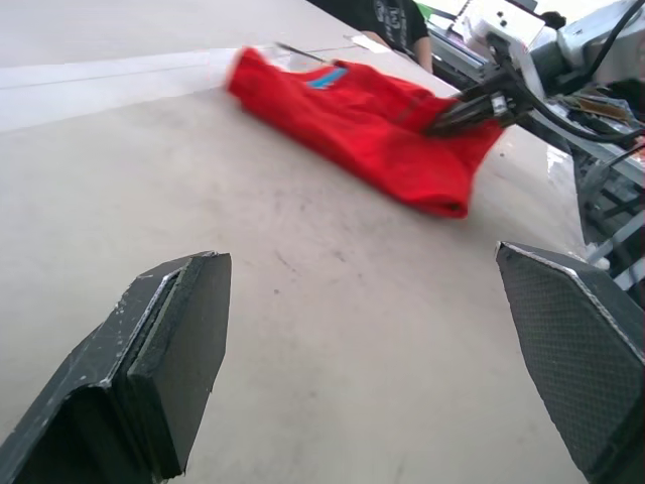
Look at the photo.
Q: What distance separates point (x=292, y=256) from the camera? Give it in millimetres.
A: ~221 mm.
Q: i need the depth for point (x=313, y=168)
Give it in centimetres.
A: ~30.3 cm.
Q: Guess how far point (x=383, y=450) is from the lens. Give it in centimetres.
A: ~15.5 cm.
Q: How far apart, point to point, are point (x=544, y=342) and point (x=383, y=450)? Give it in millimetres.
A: ~99 mm.
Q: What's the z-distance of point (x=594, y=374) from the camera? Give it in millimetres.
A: ~64 mm.
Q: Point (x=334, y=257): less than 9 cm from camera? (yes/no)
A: No.
